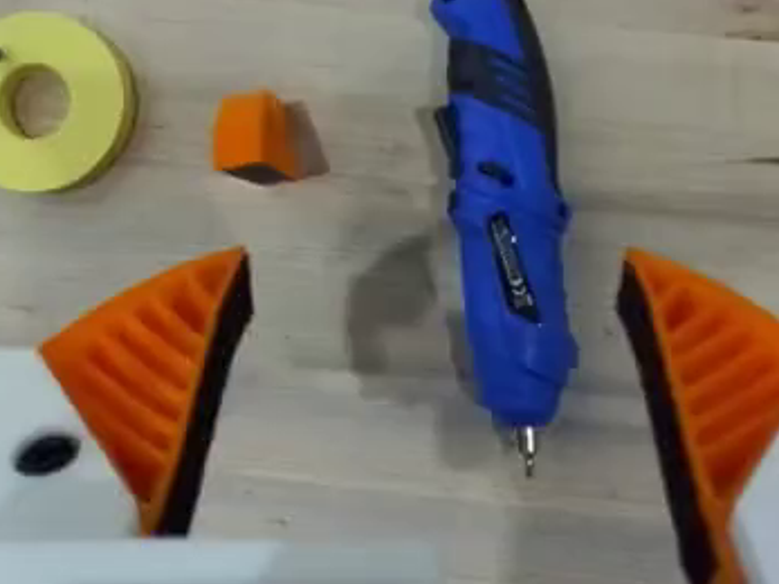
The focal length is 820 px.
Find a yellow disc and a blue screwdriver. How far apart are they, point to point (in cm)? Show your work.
Yellow disc: pixel (34, 41), depth ≈ 40.3 cm
Blue screwdriver: pixel (508, 212), depth ≈ 37.1 cm
Offset in the image plane ≈ 24.4 cm
Depth offset = 40.3 − 37.1 = 3.2 cm
Total distance = √(offset in the image plane² + depth offset²) = √(24.4² + 3.2²) = 24.6 cm
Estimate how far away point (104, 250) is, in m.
0.42
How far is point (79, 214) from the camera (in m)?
0.42
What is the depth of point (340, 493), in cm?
40.9
